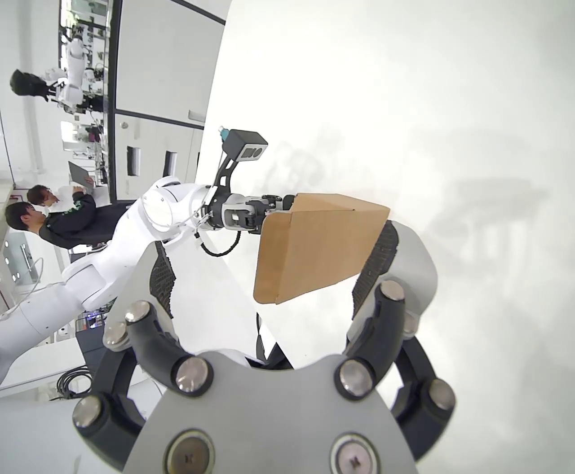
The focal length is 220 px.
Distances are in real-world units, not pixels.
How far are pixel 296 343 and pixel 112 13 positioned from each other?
0.95 metres

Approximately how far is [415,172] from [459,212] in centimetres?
6.1

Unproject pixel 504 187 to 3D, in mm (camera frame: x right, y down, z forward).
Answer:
(203, -37, 172)

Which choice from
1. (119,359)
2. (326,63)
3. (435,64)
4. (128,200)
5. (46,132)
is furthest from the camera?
(46,132)

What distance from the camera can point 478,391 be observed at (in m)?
0.19

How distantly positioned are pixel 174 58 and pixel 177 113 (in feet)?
0.60

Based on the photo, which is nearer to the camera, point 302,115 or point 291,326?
point 302,115

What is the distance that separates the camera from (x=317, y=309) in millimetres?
353

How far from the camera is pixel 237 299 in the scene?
73.22 inches

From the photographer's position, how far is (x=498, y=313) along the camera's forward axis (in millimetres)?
180

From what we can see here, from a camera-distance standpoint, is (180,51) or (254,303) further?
(180,51)

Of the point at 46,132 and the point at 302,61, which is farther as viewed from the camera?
the point at 46,132

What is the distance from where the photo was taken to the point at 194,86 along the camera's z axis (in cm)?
77.3

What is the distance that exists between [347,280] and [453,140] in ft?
0.68

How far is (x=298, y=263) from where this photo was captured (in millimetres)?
176

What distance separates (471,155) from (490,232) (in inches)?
2.95

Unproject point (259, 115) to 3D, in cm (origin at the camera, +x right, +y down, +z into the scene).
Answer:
(-3.3, -23.1, 43.0)

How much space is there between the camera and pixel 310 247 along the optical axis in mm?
179

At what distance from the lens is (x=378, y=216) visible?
0.773 feet

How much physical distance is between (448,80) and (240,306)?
6.145ft

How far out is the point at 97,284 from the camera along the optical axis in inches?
17.02

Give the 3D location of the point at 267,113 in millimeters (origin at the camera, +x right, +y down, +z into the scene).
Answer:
(-15, -223, 411)

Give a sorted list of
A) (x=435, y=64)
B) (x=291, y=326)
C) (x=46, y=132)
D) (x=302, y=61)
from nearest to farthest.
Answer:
(x=435, y=64), (x=302, y=61), (x=291, y=326), (x=46, y=132)
